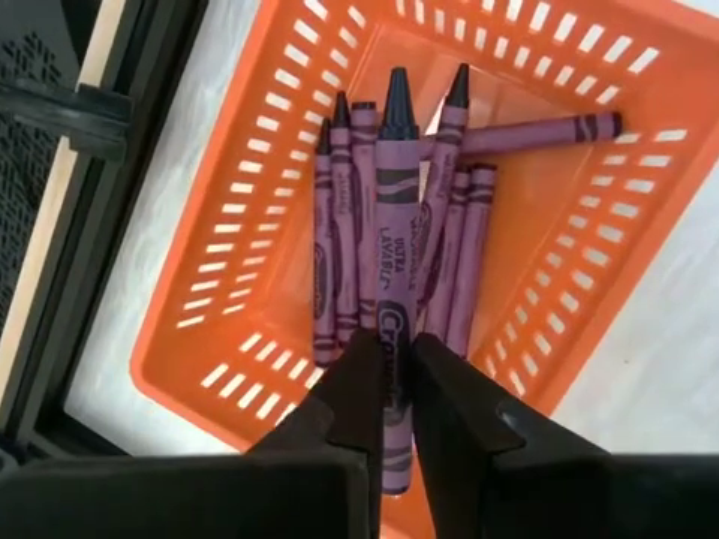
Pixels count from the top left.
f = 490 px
If you stretched a string from the surface at 375,378 straight to the surface at 286,234, how long would it be, in centimeters? Answer: 11.9 cm
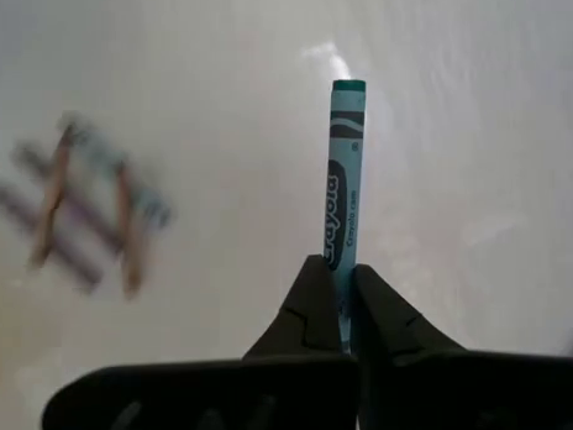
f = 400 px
If you stretched a string from the surface at 17,313 straight to the teal crayon located at 345,177, how long would it be, in centimeters? Answer: 31.4 cm
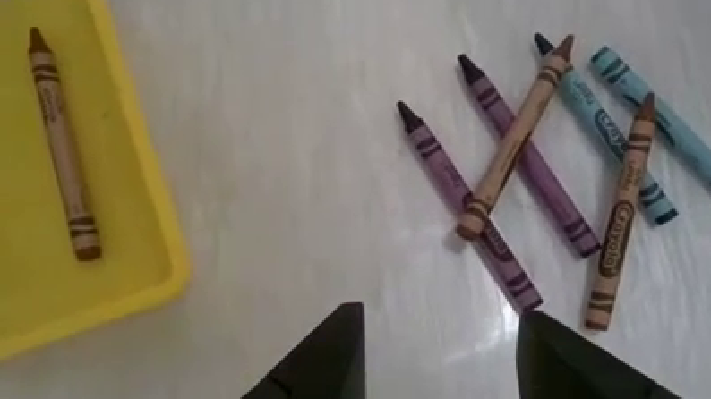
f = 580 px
If you stretched a string from the surface at 140,90 straight to the surface at 222,172, how long would it be, in centimeters? Answer: 4.8 cm
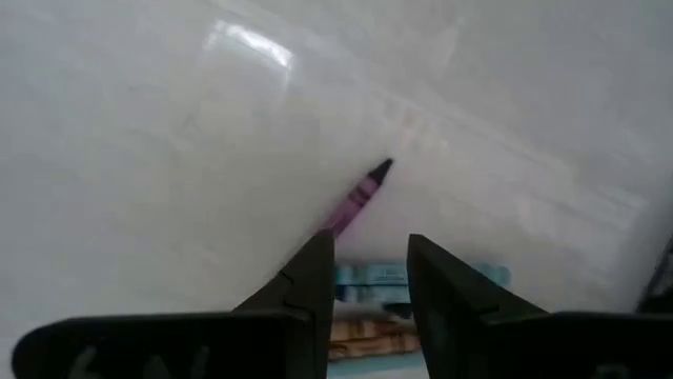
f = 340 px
If you stretched a string from the purple crayon located at 363,192 straight to the surface at 211,38, how long would it be, in centimeters? Answer: 9.4 cm
